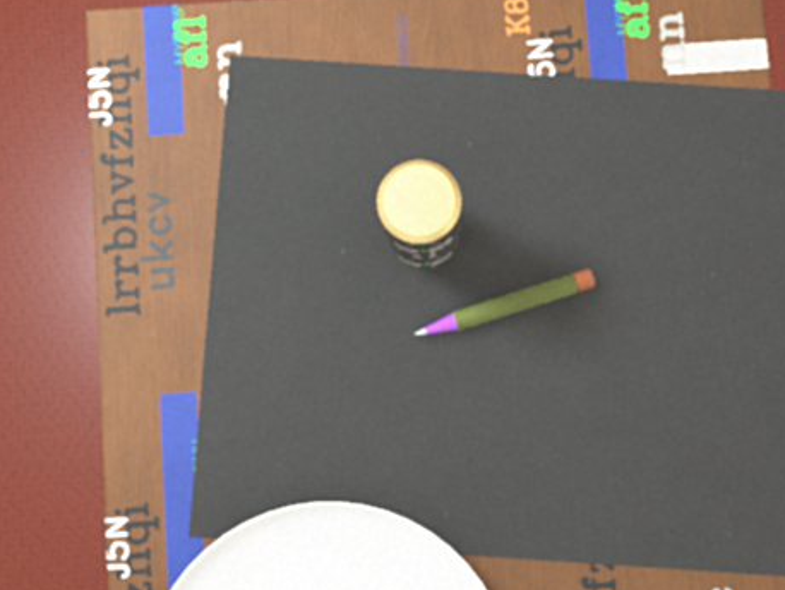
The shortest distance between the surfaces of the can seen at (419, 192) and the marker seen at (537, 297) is 3.6 centimetres.
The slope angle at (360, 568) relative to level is 0°.
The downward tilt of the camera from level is 83°.
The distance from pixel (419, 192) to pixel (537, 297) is 15.6 centimetres.
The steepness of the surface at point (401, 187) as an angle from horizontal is 0°.
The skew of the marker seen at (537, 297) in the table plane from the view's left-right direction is 18°.
